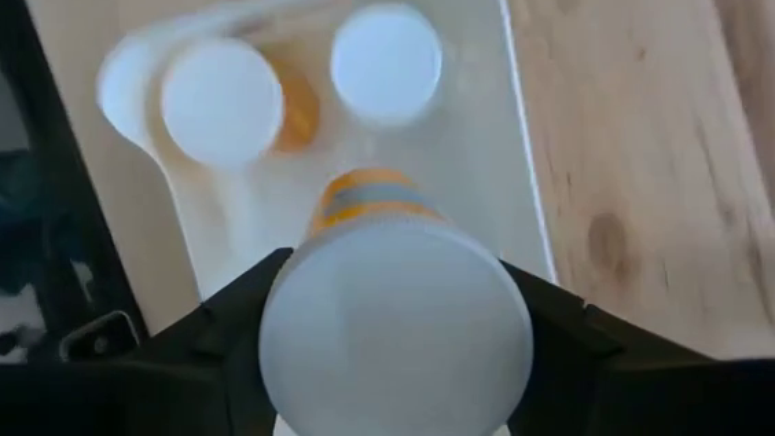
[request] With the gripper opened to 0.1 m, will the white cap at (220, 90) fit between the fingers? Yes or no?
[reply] yes
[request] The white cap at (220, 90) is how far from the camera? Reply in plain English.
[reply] 0.157 m.
